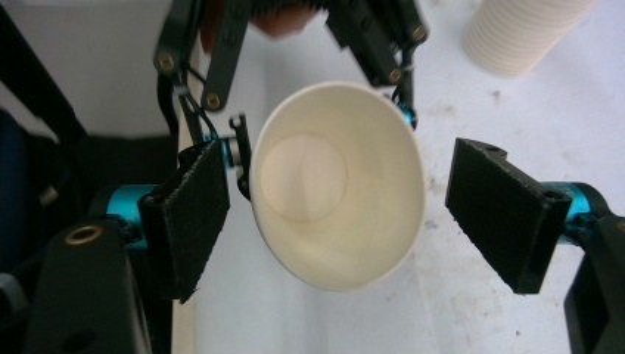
The direct distance between the surface at (70, 192) and the surface at (249, 74) works out to 20 centimetres.
The range from the camera to the surface at (249, 74) is 28 centimetres.
Looking at the surface at (174, 162) and the surface at (70, 192), the camera sits closer to the surface at (70, 192).
The depth offset of the surface at (71, 86) relative to the surface at (364, 307) is 78 centimetres.
Comparing the surface at (121, 65) with the surface at (547, 238), the nearer to the camera is the surface at (547, 238).
The real-world distance between the surface at (364, 307) and the surface at (121, 65) is approximately 113 centimetres.
